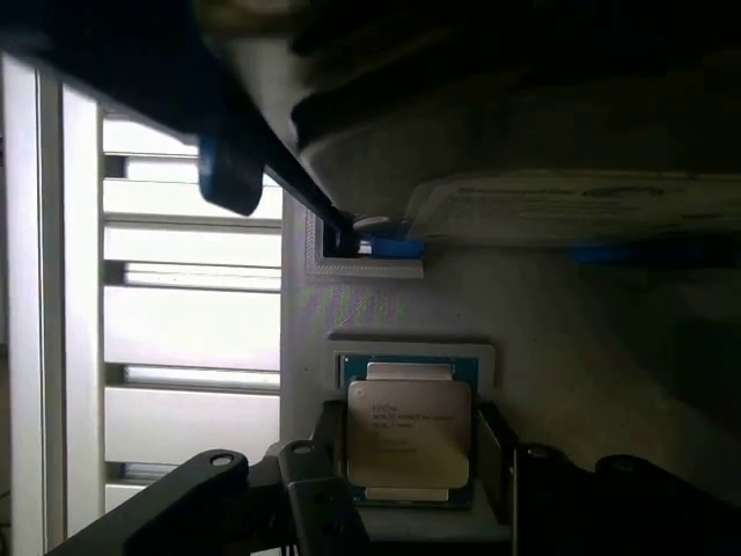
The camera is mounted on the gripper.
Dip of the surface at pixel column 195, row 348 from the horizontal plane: 2 deg
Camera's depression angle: 85 deg
